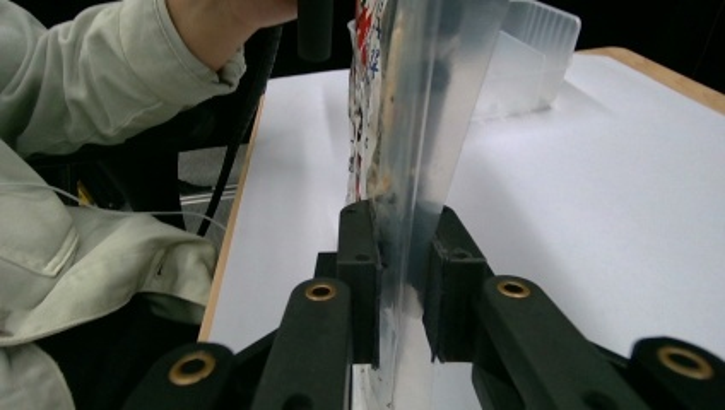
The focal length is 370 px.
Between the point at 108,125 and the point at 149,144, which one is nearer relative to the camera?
the point at 108,125

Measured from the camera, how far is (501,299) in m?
0.067

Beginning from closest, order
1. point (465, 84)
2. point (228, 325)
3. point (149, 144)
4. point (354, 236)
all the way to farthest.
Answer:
point (465, 84) → point (354, 236) → point (228, 325) → point (149, 144)

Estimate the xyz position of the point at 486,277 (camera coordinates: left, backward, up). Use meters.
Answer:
(-0.025, -0.076, -0.015)

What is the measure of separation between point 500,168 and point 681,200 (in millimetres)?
143

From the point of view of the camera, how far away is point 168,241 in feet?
1.002

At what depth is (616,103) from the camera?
16.90 inches

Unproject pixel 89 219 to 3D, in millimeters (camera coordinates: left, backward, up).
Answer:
(238, -322, -13)

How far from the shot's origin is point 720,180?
31.5cm

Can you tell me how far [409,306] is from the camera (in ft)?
0.284

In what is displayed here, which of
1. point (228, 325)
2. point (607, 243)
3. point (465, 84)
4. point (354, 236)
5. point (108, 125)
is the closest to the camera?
point (465, 84)

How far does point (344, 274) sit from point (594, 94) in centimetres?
49.4

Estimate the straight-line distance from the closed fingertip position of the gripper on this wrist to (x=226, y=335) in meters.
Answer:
0.178

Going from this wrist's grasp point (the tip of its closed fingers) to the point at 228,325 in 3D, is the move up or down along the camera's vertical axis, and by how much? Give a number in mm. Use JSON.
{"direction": "down", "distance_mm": 74}

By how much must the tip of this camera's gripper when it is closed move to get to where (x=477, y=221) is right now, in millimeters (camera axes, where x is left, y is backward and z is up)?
(-85, -190, -7)

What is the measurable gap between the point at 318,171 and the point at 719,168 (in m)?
0.363

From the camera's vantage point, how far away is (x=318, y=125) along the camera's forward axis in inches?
17.51

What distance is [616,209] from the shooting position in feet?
0.982

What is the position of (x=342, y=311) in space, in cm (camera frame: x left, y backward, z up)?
(0.3, -6.4, -1.9)

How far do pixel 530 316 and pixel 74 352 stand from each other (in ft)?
1.042

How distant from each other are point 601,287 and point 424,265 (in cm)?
22.0

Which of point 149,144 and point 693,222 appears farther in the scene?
point 149,144

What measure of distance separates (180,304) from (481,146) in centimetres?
32.1

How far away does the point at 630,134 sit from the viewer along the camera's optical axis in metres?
0.379

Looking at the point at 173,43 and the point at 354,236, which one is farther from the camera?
the point at 173,43

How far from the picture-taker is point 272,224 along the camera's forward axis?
1.044 feet

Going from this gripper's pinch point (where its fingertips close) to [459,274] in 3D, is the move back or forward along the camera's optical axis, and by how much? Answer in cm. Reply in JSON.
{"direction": "back", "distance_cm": 3.7}
